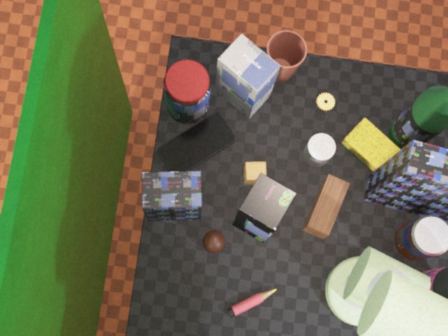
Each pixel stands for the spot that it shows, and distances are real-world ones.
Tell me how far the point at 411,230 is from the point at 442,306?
35.1 centimetres

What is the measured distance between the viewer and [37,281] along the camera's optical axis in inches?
42.11

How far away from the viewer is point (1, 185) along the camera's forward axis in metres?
1.90

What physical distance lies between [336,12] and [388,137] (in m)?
0.85

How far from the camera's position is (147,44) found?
2013mm

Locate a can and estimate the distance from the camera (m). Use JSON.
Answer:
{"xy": [422, 238], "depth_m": 1.177}

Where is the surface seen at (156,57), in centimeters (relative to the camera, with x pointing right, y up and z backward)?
(-20.6, 33.9, -200.6)

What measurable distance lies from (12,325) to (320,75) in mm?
768

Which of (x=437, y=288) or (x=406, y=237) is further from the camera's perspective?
(x=406, y=237)

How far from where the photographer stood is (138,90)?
1.98m

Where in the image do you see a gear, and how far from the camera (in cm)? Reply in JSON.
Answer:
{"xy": [324, 105], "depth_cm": 133.0}

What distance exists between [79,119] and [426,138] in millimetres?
646

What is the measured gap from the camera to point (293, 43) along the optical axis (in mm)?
1283

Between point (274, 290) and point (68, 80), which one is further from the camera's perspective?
point (274, 290)

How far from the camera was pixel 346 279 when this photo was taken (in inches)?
48.29

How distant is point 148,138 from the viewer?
194.9 cm

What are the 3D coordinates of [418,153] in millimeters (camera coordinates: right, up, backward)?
(309, 23, -1042)

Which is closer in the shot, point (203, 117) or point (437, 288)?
point (437, 288)

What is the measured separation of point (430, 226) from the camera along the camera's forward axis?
1182 millimetres
